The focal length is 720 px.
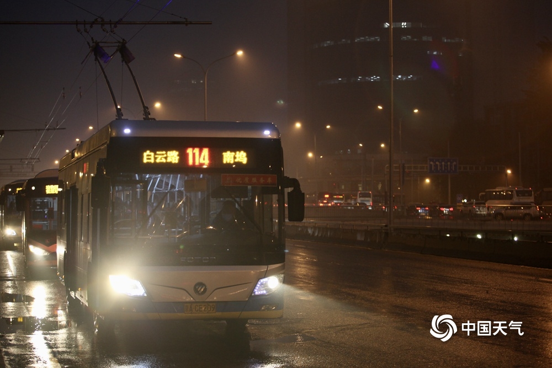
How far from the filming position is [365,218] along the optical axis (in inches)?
1922

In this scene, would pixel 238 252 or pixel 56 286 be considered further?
pixel 56 286

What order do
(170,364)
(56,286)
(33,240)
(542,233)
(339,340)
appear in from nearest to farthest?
(170,364)
(339,340)
(56,286)
(33,240)
(542,233)

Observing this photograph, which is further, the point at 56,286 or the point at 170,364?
the point at 56,286

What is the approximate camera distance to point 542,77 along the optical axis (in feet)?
201

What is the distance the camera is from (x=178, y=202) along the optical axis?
27.1 feet

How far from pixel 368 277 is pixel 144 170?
9.61 m

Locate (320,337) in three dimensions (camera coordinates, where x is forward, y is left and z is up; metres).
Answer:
(9.06, -0.57, -1.94)

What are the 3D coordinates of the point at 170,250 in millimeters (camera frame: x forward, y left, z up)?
(8148, 1194, -752)

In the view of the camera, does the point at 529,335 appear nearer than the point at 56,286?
Yes

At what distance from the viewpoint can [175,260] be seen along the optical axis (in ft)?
26.6

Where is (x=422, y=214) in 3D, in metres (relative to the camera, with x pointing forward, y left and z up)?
(35.03, -7.13, -1.48)

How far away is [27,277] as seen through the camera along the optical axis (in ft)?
60.1

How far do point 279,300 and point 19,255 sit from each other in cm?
2296

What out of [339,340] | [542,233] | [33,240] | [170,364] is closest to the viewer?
[170,364]

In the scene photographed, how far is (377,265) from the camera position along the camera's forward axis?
67.0 feet

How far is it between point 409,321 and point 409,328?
21.6 inches

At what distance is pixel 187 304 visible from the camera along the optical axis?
26.7 feet

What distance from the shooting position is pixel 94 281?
899 cm

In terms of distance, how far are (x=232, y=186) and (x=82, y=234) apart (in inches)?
119

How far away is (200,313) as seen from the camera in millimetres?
8172

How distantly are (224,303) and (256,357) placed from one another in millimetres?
750

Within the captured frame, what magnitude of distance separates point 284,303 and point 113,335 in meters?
4.14
